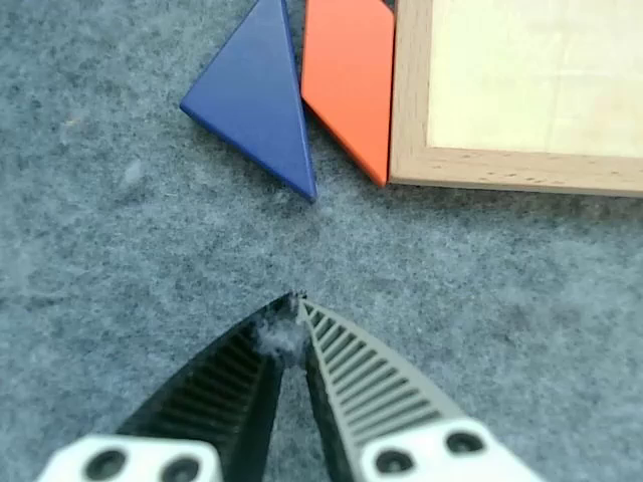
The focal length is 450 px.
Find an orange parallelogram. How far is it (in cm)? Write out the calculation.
Pixel: (347, 72)
Opposite edges: (301, 89), (390, 93)
Span in pixels = √((390 - 301)² + (93 - 89)²) = 89 px
Physical span ≈ 2.5 cm
Distance = focal length × physical span / span in pixels = 450 × 2.5 / 89 = 12.6 cm
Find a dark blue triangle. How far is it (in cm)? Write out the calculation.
Pixel: (244, 99)
Opposite edges: (190, 115), (299, 97)
Span in pixels = √((299 - 190)² + (115 - 97)²) = 110 px
Physical span ≈ 3.1 cm
Distance = focal length × physical span / span in pixels = 450 × 3.1 / 110 = 12.7 cm
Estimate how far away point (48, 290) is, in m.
0.135
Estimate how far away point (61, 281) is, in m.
0.135
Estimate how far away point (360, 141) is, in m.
0.127
